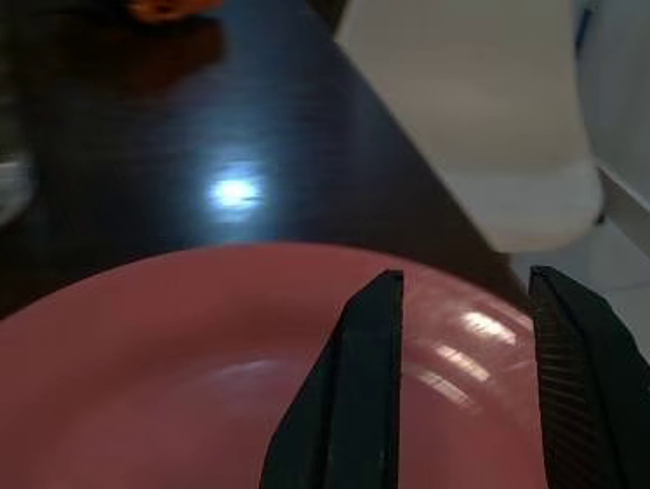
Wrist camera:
Q: What's the 3D distance point (19, 230) to point (596, 322)?
A. 457 millimeters
B. 161 millimeters
C. 322 millimeters
D. 228 millimeters
A: D. 228 millimeters
Q: Distance of point (350, 428) from the lens?
A. 72 millimeters
B. 124 millimeters
A: A. 72 millimeters
Q: Taking depth into account, what's the distance between point (379, 442) and point (350, 428), in mm?
A: 3 millimeters
Q: Could you check if point (136, 270) is closer to the camera than 400 millimeters?
A. Yes
B. No
A: A. Yes
